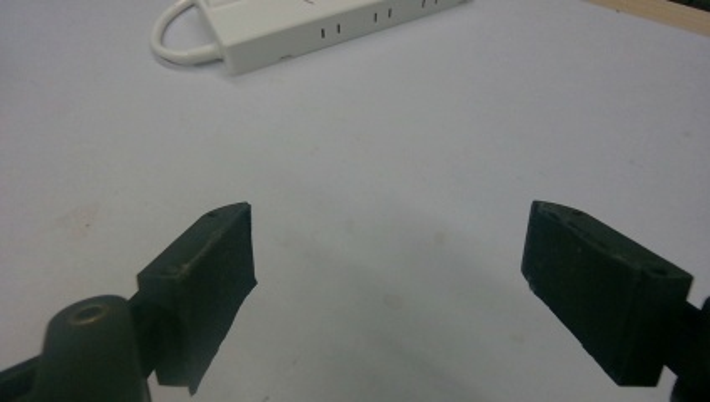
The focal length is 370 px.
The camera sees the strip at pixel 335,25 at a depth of 25.9 centimeters.
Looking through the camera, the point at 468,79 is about 25.7 centimeters away.
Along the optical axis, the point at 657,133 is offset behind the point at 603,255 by 16.3 centimeters.
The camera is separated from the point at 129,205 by 19.7 centimeters.
